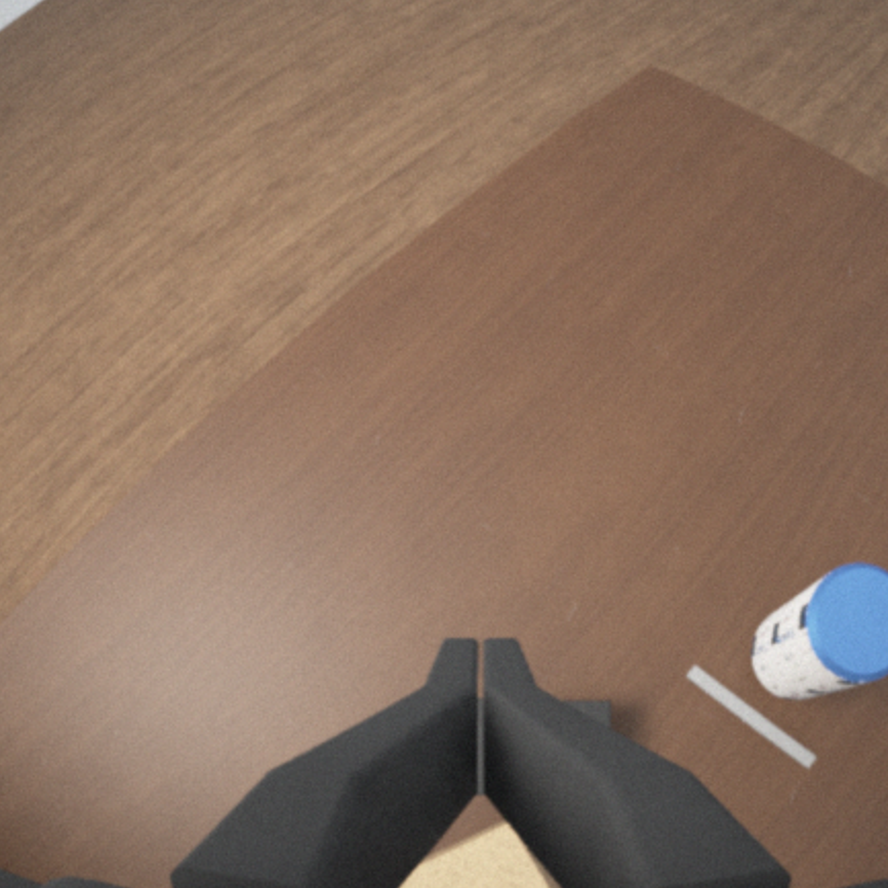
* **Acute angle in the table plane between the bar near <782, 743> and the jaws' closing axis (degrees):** 43
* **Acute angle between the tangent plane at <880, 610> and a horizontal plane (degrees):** 0
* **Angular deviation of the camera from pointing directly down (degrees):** 27
